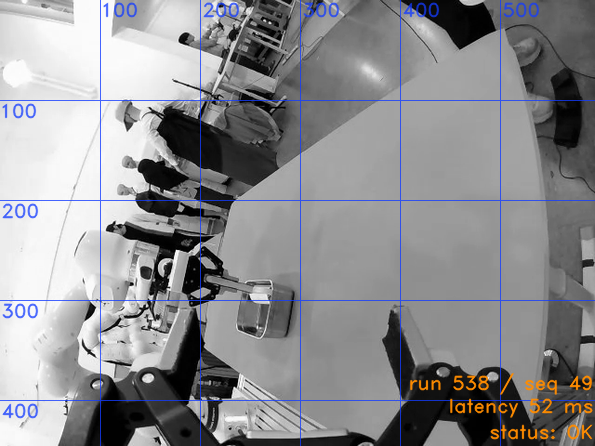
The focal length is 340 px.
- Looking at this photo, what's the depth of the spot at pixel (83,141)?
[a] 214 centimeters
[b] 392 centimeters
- b
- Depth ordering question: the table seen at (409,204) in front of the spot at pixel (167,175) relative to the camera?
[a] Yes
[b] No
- a
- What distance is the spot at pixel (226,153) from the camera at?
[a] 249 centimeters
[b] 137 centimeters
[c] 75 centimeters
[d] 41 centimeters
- a
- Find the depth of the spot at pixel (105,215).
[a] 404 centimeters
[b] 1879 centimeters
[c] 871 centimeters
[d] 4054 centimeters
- a
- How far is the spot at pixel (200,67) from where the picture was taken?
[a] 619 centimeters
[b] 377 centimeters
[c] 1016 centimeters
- b
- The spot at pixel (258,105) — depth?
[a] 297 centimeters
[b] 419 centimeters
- b
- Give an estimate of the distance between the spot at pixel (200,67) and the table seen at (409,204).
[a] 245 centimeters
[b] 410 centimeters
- b
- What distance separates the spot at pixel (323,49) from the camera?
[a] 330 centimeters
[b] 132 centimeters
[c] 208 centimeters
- a
